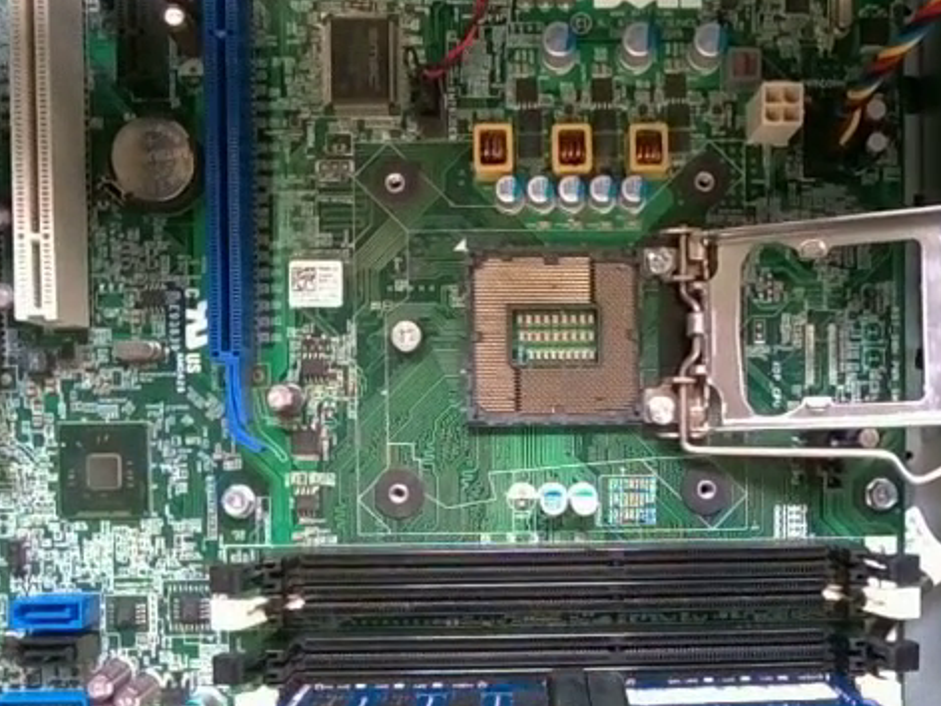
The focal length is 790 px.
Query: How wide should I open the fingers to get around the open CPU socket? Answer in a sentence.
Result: The open CPU socket measures 39 millimeters across.
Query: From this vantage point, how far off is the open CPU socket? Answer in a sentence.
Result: The camera is separated from the open CPU socket by 191 millimeters.
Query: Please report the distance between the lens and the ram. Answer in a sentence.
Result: The ram is at a depth of 178 millimeters.
